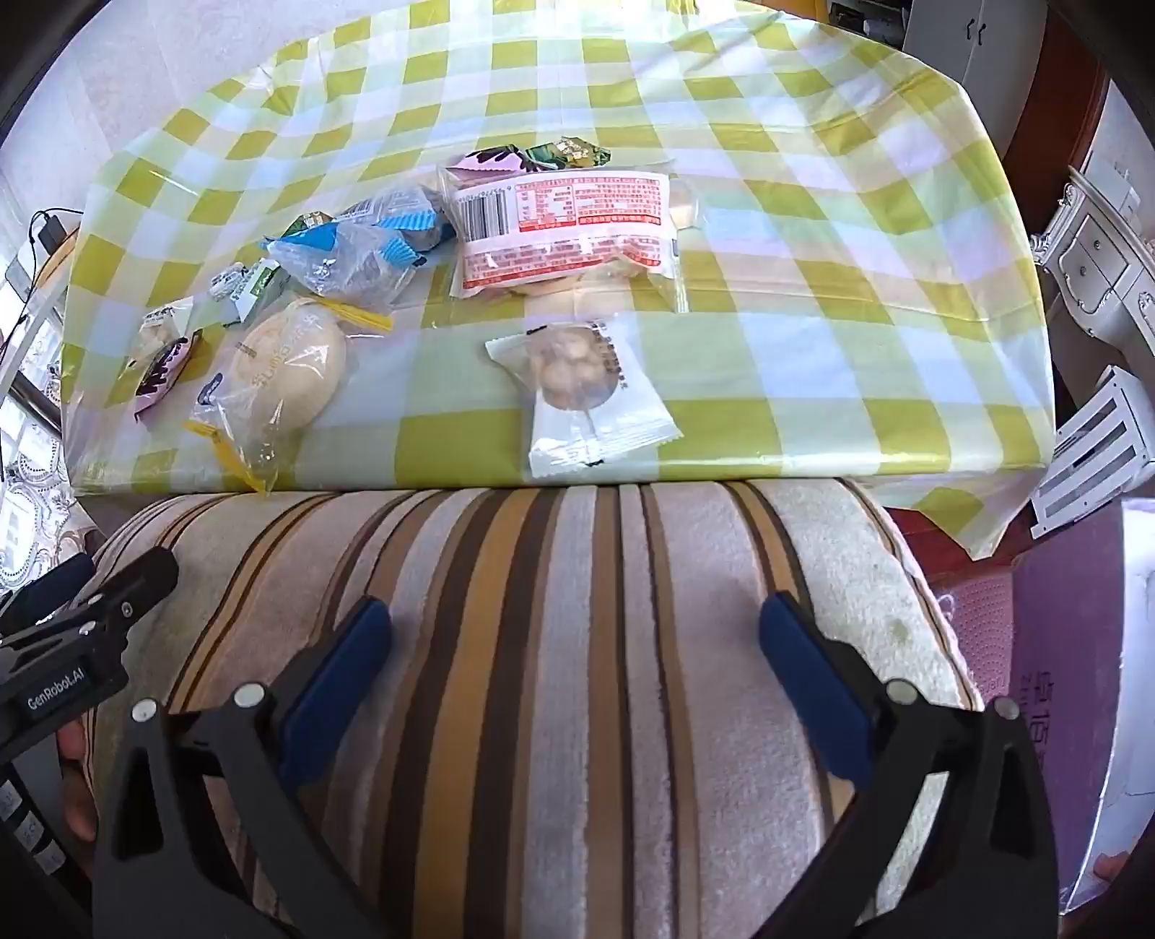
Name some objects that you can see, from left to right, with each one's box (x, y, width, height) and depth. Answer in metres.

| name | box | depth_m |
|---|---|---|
| striped cushion | [90, 480, 887, 459] | 0.086 |
| round bread in wrapper | [188, 299, 158, 192] | 0.162 |
| blue plastic wrapper | [264, 186, 188, 124] | 0.168 |
| red and white food package | [445, 169, 234, 129] | 0.174 |
| white snack packet | [486, 319, 196, 158] | 0.178 |
| green snack packet | [524, 137, 87, 33] | 0.269 |

